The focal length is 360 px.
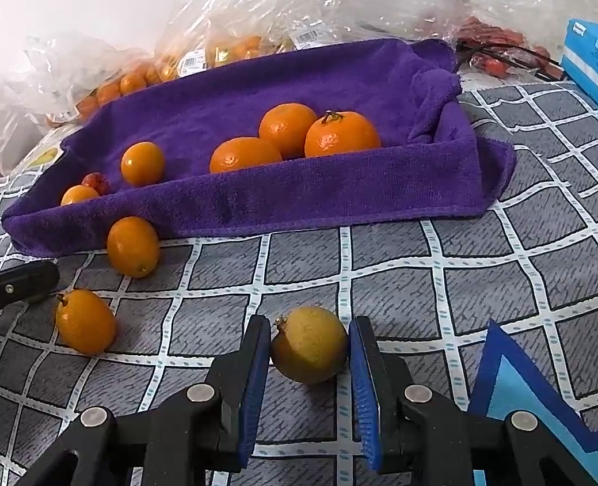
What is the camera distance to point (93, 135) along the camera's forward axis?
1.028ft

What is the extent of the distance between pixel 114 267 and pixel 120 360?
0.056 meters

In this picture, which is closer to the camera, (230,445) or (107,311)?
(230,445)

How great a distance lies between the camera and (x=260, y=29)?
1.277 feet

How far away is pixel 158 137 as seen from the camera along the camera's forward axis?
308 mm

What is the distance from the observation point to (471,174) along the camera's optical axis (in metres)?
0.157

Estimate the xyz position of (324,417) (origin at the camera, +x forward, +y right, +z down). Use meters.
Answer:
(0.115, 0.009, 0.062)

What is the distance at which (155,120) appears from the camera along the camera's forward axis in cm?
34.0

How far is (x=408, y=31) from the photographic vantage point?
0.312 metres

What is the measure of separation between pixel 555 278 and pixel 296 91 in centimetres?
26.6

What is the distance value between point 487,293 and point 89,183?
277 millimetres

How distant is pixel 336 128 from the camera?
182mm

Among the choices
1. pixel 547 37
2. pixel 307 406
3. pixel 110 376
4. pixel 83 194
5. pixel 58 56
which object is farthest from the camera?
pixel 58 56

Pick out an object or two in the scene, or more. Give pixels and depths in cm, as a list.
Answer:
- greenish-yellow fruit (310, 344): 11.0 cm

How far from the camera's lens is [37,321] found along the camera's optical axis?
0.178m

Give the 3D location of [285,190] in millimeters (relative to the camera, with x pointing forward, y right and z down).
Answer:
(176, -7, -26)

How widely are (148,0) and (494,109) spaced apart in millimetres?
514

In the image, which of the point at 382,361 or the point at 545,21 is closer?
the point at 382,361
